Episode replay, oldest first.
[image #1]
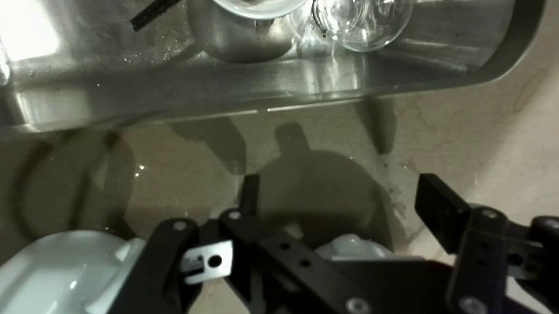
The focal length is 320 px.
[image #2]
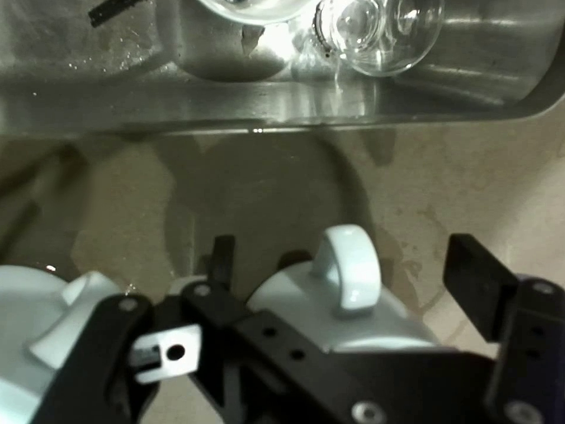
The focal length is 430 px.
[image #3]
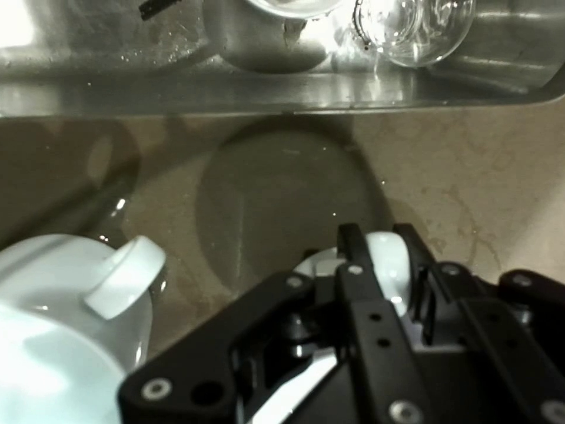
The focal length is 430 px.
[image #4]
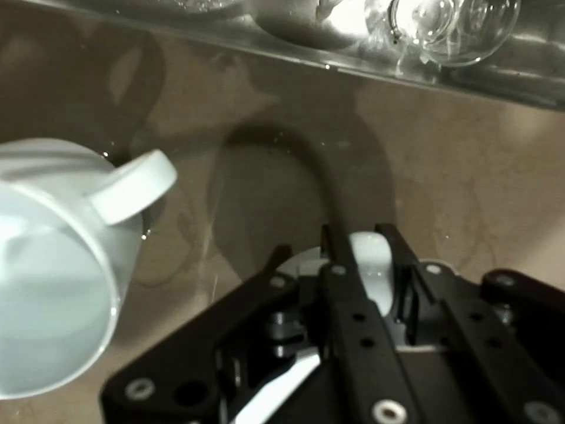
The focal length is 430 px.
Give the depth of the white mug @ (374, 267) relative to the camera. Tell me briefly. Depth: 14.3 centimetres.
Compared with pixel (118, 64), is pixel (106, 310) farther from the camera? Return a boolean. false
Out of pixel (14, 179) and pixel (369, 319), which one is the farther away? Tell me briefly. Pixel (14, 179), I'd say.
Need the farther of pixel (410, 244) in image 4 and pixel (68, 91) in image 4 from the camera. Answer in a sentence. Pixel (410, 244) in image 4 is the farther one.
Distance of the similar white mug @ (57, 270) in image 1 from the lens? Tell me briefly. 14.3 centimetres, roughly.
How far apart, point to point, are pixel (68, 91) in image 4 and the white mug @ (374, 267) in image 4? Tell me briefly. Just about 15.2 centimetres.
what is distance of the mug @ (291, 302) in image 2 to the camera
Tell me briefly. About 16.8 centimetres from the camera.
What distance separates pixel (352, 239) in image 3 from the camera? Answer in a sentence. The camera is 15.1 centimetres from pixel (352, 239) in image 3.
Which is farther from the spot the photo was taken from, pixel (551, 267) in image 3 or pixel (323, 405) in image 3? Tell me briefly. Pixel (551, 267) in image 3.
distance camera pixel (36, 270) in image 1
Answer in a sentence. It's 14.2 centimetres away.
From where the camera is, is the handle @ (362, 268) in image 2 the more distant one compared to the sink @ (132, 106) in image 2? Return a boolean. false
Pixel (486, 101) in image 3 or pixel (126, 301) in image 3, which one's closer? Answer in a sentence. Pixel (126, 301) in image 3 is nearer.
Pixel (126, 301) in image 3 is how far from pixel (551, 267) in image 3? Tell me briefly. ~22.1 centimetres
